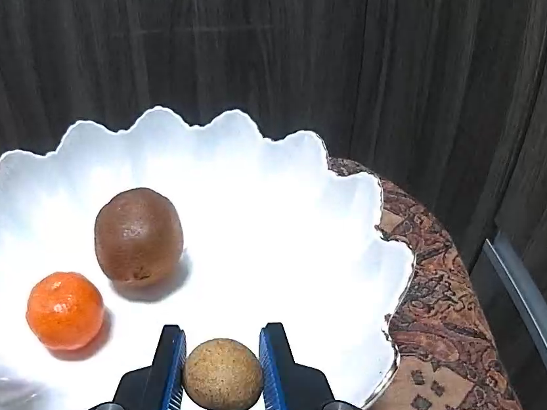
<question>If the photo is revealed on screen with a downward wipe, which of the orange citrus fruit at (64, 309) or the brown round fruit at (136, 226) shows up first? Answer in JSON.</question>
<answer>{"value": "the brown round fruit"}</answer>
<question>After the wrist spins the camera 360 degrees about its viewing axis, where does the brown round fruit at (136, 226) appear, left or right? Answer in JSON.</question>
<answer>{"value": "left"}</answer>
